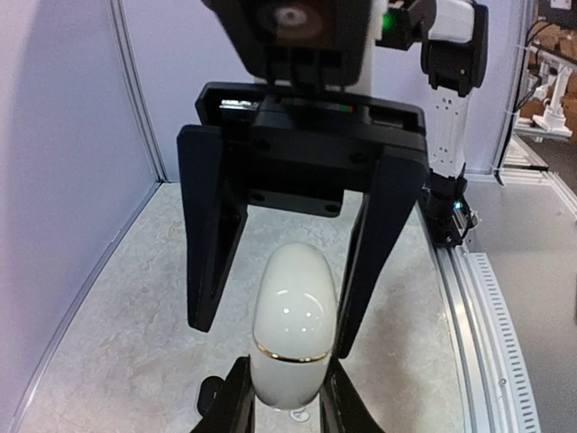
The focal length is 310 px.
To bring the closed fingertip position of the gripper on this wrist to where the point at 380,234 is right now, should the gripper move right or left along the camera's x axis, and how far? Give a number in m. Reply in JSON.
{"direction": "right", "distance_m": 0.033}

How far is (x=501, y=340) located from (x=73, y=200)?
872mm

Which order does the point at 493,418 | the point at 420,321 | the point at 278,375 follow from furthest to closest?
the point at 420,321 → the point at 493,418 → the point at 278,375

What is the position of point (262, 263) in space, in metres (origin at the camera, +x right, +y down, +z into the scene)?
(-0.045, 0.099, 0.591)

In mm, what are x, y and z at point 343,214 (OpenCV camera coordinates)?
(129, 4, 685)

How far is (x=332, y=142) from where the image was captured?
0.112 m

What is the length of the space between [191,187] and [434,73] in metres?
0.424

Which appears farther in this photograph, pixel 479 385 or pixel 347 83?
pixel 479 385

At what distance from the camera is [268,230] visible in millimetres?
665

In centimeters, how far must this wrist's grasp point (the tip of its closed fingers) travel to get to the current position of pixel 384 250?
5.3

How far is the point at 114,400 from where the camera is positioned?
0.371 metres

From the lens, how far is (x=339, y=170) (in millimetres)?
137

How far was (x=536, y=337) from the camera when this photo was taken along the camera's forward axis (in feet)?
1.234

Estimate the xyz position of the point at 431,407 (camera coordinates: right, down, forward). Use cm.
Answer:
(20.3, 27.2, 33.7)

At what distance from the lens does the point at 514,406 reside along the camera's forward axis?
0.302m

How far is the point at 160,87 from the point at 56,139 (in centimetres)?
34.1

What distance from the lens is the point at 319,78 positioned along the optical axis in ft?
0.274

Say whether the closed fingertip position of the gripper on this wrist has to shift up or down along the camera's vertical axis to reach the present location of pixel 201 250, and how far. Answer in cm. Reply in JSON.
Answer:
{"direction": "up", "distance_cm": 3.9}

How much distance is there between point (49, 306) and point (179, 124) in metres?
0.585

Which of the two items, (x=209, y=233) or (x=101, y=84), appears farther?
(x=101, y=84)

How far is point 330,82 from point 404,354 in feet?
1.465

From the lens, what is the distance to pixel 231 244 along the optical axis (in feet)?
0.469

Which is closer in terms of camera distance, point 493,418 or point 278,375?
point 278,375

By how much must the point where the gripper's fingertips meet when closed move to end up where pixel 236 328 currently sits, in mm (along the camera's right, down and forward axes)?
(-81, 139, 387)

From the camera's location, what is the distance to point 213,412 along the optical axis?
2.44 inches

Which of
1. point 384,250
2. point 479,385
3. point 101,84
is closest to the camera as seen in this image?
point 384,250

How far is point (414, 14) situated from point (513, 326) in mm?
511
